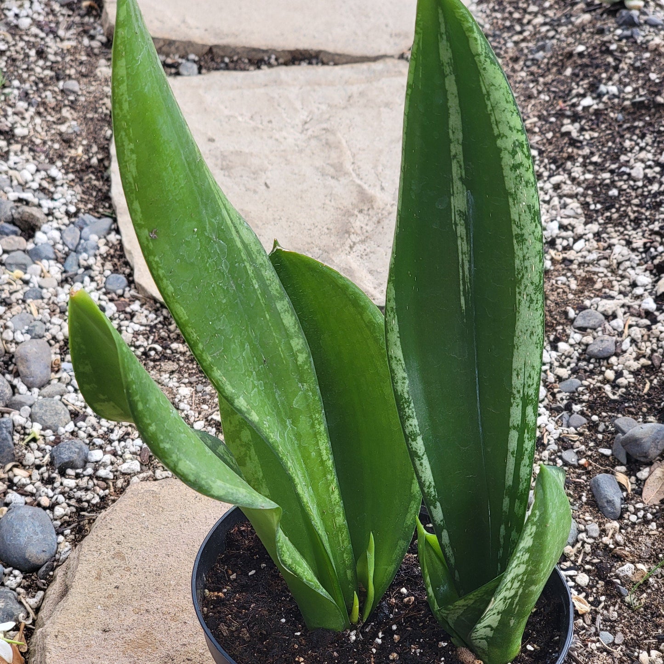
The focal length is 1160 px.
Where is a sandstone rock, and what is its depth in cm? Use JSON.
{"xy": [301, 159], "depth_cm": 93.1}
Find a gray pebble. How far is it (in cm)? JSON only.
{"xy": [34, 362], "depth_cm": 73.0}
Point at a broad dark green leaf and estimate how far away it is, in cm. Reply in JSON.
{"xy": [357, 411], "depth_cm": 48.6}
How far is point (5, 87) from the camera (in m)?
0.952
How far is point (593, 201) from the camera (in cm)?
84.5
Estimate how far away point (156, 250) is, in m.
0.421
